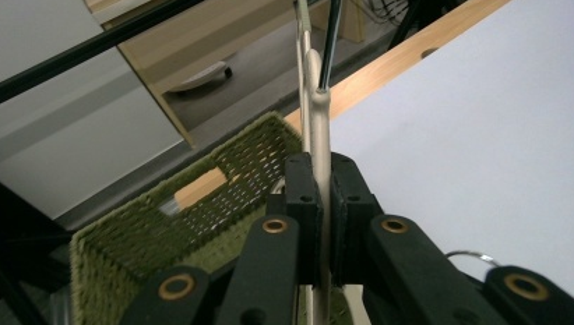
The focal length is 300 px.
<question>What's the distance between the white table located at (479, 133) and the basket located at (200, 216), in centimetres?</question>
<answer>Approx. 38.6 centimetres</answer>
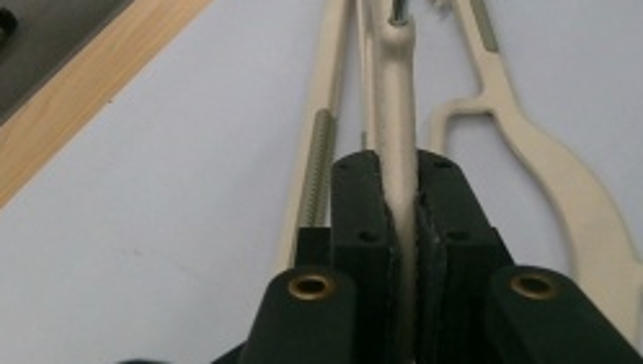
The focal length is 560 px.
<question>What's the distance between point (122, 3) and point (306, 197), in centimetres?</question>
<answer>Approx. 145.8 centimetres</answer>
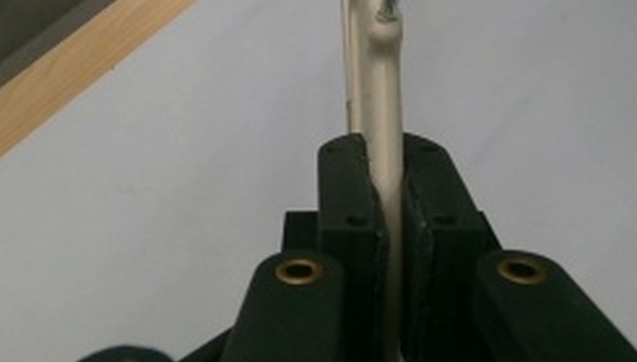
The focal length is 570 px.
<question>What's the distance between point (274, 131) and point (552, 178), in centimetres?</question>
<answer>Approx. 14.6 centimetres</answer>
